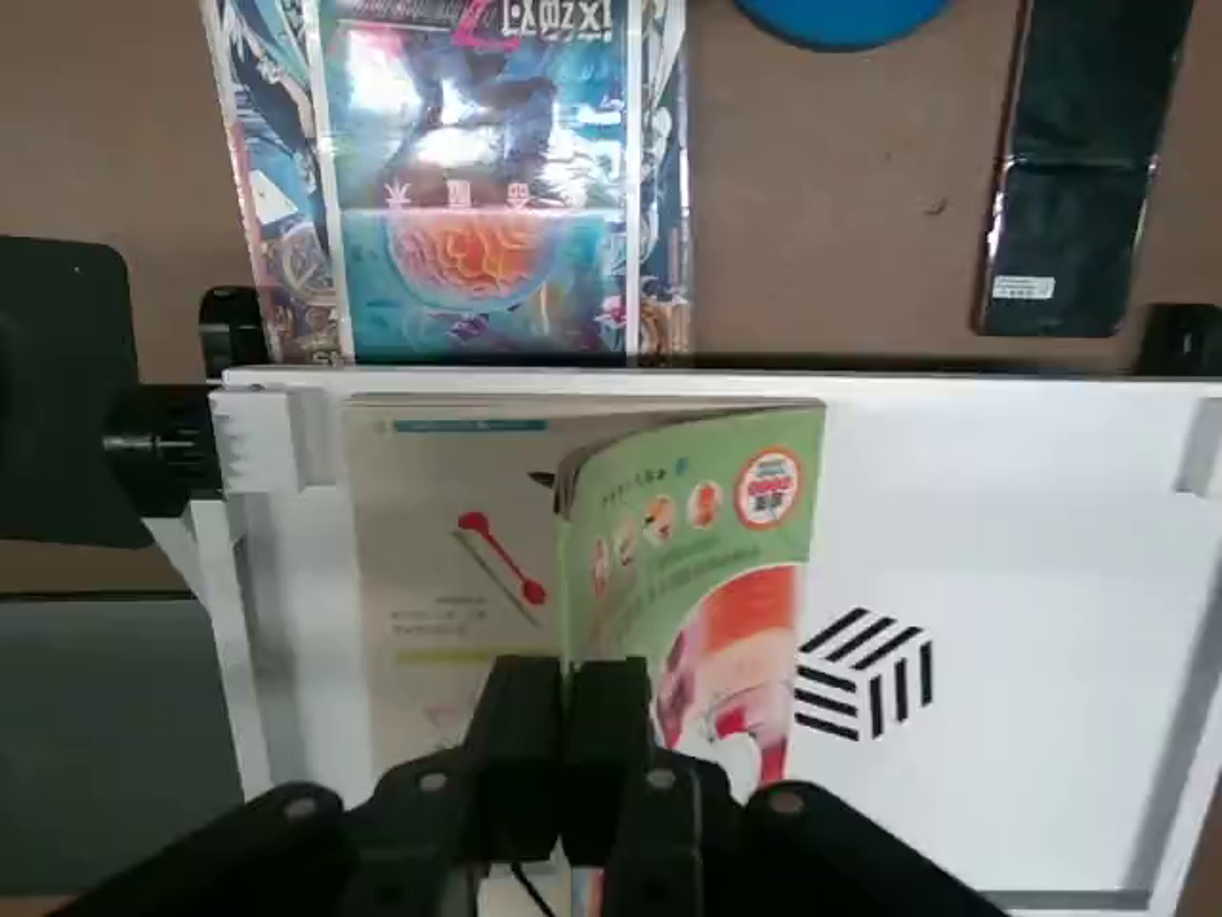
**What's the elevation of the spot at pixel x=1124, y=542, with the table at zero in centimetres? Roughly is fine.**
It's 12 cm up.

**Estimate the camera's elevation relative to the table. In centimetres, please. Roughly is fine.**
The camera is at 38 cm.

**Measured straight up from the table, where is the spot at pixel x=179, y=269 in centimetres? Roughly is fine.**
Its height is 0 cm.

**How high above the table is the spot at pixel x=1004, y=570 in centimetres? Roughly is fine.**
Its height is 12 cm.

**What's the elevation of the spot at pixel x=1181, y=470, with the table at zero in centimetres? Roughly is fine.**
It's 12 cm up.

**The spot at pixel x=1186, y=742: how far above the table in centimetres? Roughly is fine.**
Its height is 12 cm.

